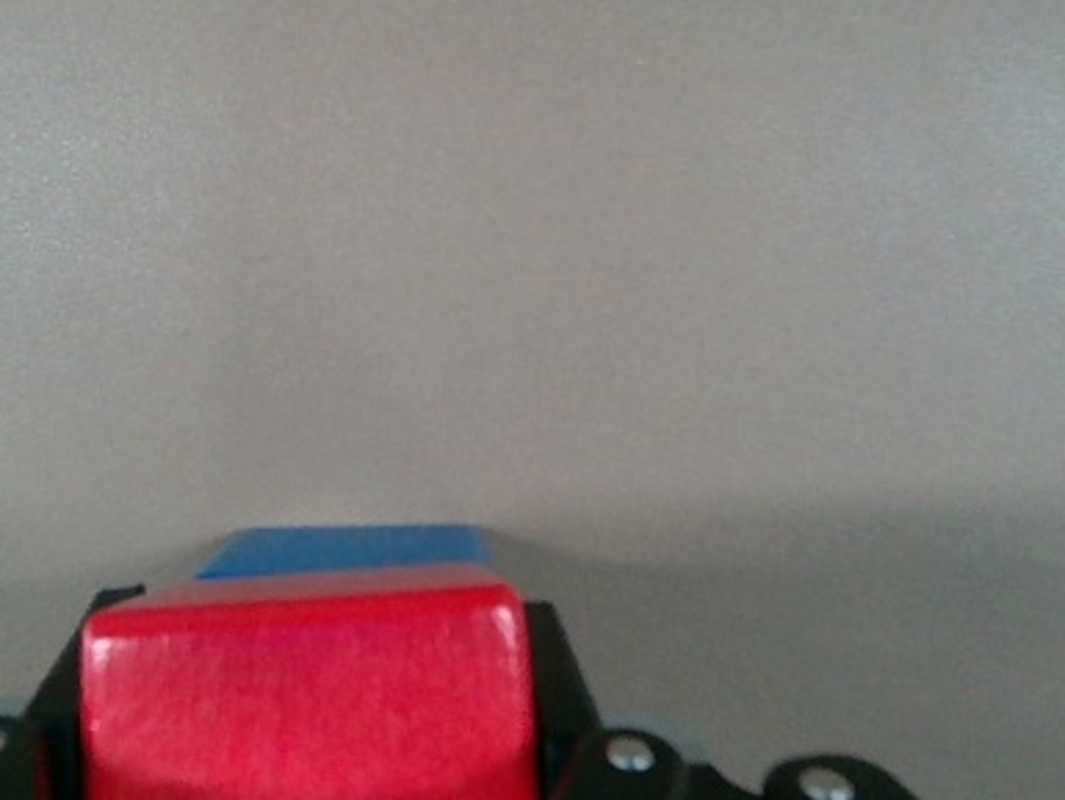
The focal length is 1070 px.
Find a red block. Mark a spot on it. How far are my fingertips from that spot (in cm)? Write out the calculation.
Where the fingertips would meet: pixel (337, 657), depth ~ 16.4 cm
Red block: pixel (311, 746), depth ~ 11.9 cm
Forward = object depth - fingertip depth = 11.9 - 16.4 = -4.5 cm
Right of the fingertips ~ 0.0 cm
Down from the fingertips ~ -0.6 cm
Distance = sqrt(forward**2 + right**2 + down**2) = sqrt((-4.5)**2 + 0.0**2 + (-0.6)**2) = 4.5 cm
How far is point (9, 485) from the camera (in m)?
0.215
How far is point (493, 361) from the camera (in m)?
0.215
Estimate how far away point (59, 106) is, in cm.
22.0
